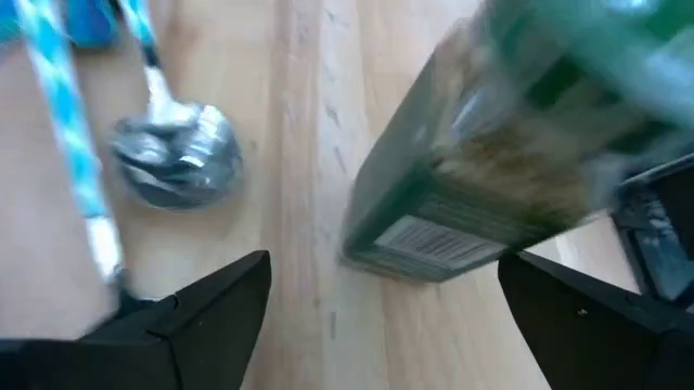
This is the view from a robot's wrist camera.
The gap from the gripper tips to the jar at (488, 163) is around 52 mm.
